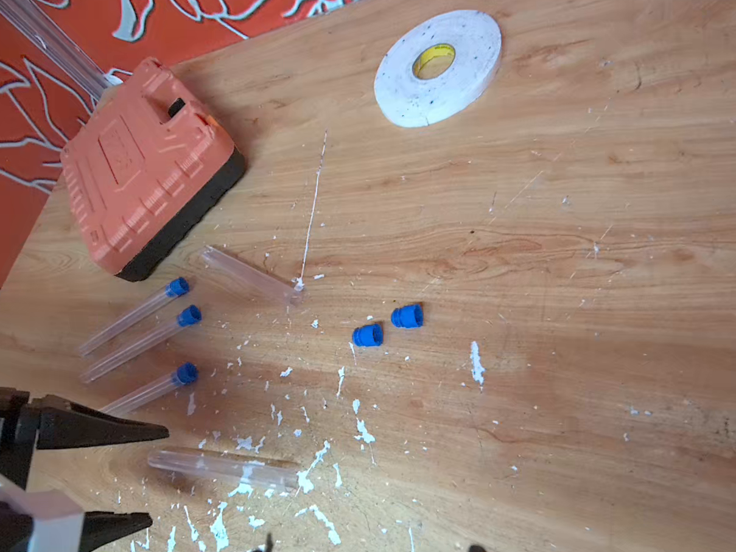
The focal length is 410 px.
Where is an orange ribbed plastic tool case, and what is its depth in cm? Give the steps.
Location: (155, 162)
Edge pixels: (82, 236), (203, 106)
Size in pixels = √((203 − 82)² + (236 − 106)²) = 178 px
Physical size ≈ 18.9 cm
Distance = focal length × physical size ÷ size in pixels = 410 × 18.9 ÷ 178 = 43.5 cm
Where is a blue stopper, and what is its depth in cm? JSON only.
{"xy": [406, 317], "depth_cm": 29.7}
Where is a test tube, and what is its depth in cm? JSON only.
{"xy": [175, 289], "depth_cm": 42.3}
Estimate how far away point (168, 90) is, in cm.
52.7
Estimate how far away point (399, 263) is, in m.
0.33
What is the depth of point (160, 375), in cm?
40.3
